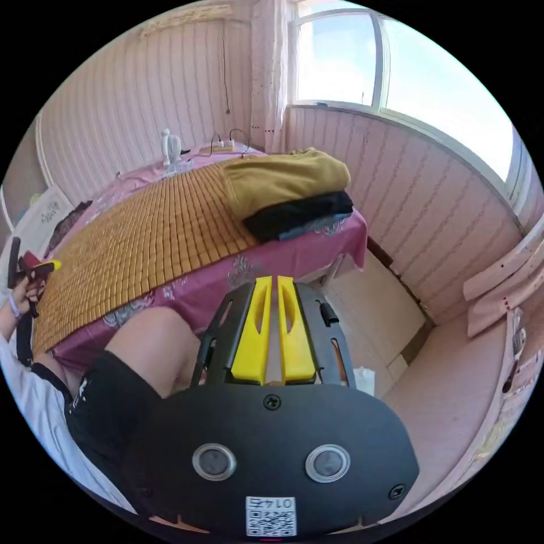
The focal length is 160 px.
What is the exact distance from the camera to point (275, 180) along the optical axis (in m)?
0.41
